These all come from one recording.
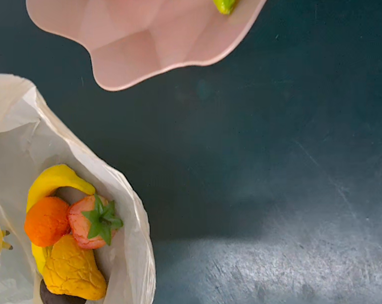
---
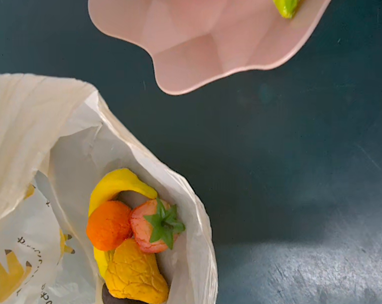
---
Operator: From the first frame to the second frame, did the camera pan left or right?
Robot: Left
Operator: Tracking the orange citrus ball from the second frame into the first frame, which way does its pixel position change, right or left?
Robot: Left
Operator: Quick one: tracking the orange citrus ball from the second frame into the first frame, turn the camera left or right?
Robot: Left
